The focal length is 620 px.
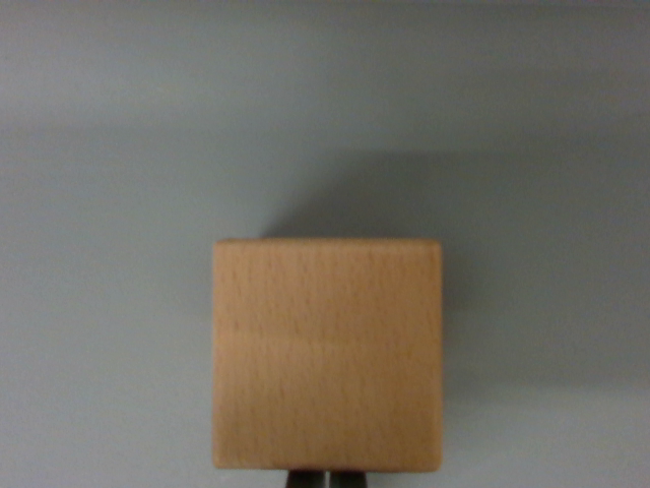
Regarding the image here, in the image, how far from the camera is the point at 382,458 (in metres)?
0.118

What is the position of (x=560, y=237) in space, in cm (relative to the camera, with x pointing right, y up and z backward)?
(5.8, 0.3, -15.8)

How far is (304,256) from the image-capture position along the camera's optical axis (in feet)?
0.390

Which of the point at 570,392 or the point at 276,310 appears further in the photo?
the point at 570,392

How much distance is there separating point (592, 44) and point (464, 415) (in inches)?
3.87

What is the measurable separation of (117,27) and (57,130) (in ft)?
0.099

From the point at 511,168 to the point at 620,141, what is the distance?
27 millimetres

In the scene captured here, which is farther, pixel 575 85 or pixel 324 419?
pixel 575 85

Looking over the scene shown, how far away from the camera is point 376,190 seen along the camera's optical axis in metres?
0.159

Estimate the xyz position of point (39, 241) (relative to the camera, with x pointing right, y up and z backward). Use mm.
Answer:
(-75, 2, -162)

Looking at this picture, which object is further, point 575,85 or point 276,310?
point 575,85

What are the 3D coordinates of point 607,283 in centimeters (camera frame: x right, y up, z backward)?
(7.0, -0.8, -15.8)

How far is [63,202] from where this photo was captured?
0.161m

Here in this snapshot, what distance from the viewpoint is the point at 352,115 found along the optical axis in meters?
0.159

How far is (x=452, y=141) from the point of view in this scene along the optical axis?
0.518 feet

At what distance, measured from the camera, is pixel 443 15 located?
156 millimetres

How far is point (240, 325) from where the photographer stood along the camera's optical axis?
119 mm

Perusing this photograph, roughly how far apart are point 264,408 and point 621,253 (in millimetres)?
99

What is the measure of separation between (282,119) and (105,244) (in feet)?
0.184

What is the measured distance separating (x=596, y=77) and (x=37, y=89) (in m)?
0.142

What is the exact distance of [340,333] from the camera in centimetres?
11.8
